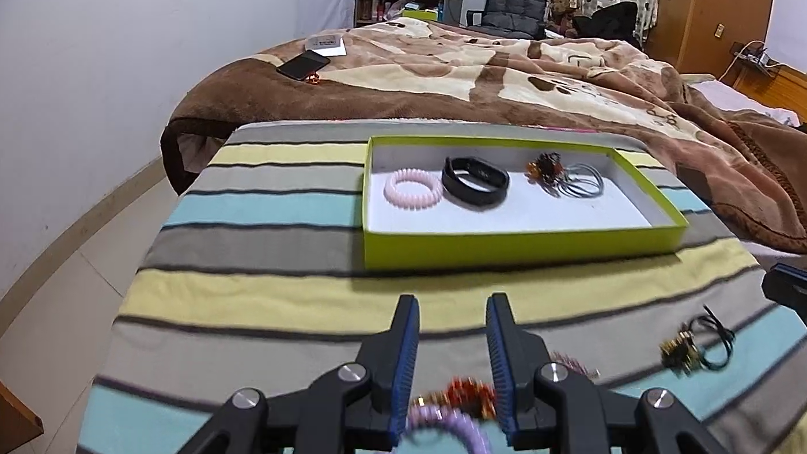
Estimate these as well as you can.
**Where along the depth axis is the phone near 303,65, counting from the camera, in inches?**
31.2 inches

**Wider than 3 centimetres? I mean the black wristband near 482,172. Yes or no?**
yes

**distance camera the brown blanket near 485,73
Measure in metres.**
0.913 metres

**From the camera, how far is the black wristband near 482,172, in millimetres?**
339 millimetres

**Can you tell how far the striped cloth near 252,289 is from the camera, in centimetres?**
20.6 centimetres

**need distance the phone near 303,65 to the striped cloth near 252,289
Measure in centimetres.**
76.4 centimetres

